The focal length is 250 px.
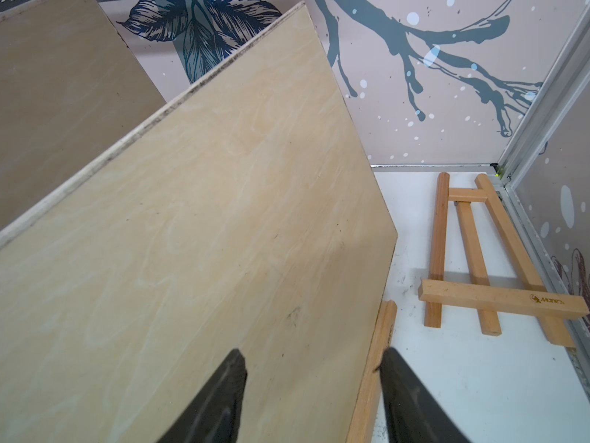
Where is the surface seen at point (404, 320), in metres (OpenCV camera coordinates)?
(0.160, 0.134, 0.352)

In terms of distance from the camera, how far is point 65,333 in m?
0.099

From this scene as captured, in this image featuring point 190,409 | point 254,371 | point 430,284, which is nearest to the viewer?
point 190,409

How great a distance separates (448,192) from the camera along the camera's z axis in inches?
16.92

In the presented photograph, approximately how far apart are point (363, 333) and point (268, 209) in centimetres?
19.2

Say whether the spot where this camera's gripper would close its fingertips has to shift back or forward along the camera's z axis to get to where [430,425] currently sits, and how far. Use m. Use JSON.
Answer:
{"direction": "back", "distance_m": 0.036}

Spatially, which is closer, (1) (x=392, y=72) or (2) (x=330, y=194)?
(2) (x=330, y=194)

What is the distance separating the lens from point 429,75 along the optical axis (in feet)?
1.380

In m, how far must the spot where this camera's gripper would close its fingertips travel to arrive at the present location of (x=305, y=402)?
0.137

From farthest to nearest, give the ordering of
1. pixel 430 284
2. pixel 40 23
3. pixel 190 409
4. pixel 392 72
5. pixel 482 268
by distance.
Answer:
pixel 392 72 → pixel 482 268 → pixel 430 284 → pixel 40 23 → pixel 190 409

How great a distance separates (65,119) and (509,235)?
0.561 m

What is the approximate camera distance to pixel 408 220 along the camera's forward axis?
450mm

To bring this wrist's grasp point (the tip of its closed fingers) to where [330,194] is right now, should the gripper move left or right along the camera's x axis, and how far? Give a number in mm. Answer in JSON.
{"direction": "right", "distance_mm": 27}

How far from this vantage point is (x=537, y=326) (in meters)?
0.320

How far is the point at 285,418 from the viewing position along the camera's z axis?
0.184 m

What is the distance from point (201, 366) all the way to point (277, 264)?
7.3 cm

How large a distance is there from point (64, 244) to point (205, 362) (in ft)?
0.275

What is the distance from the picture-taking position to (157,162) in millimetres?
124

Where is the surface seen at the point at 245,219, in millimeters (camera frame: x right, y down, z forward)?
(-31, -2, 161)

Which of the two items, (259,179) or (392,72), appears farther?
(392,72)

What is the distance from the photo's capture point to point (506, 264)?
376 mm

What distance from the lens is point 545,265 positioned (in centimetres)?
41.3

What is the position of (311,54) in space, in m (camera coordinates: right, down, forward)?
(0.015, -0.137, 0.216)

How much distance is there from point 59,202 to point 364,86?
1.562ft

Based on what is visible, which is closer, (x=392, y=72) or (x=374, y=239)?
(x=374, y=239)

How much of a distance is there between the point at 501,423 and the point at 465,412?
38mm

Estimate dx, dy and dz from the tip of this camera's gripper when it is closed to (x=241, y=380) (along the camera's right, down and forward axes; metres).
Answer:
(-0.027, 0.005, -0.002)
